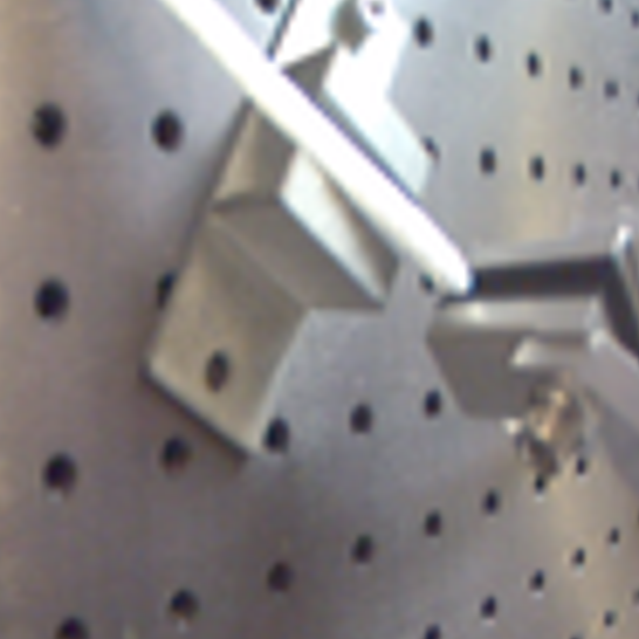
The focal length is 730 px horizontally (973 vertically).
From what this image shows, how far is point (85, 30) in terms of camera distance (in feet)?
0.424

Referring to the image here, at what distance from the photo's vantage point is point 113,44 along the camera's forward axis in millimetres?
133

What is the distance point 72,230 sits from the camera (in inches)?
5.07

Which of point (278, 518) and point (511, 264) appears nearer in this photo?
point (511, 264)

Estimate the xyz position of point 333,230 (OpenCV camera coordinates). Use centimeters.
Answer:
(0.2, -1.2, 12.9)

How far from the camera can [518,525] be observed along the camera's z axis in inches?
8.37

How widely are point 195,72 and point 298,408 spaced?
6.0cm

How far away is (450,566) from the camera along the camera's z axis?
0.194 metres

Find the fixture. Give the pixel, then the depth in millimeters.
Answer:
(257, 278), 150 millimeters

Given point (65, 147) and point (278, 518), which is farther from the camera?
point (278, 518)

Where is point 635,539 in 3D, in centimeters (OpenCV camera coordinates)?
(12.5, 6.5, 26.2)

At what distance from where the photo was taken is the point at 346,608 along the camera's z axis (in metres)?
0.171

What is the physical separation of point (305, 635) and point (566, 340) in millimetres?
89

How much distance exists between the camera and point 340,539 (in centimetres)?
16.9

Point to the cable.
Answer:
[271,85]

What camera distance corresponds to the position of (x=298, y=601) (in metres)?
0.162

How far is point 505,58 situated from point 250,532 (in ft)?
0.417

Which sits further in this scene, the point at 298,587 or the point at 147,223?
the point at 298,587

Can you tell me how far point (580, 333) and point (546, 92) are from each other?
133 mm
